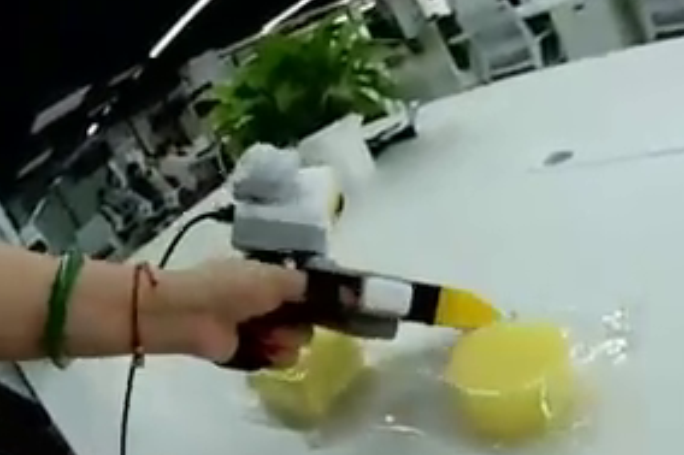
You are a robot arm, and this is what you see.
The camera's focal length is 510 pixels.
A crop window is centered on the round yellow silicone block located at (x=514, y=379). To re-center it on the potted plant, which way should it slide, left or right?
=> left
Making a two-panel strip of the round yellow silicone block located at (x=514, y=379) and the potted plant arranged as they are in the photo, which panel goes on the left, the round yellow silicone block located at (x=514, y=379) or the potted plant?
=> the potted plant
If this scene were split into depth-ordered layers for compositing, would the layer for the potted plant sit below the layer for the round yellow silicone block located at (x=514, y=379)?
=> yes
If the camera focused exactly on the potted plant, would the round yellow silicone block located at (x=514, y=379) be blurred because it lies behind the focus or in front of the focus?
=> in front of the focus
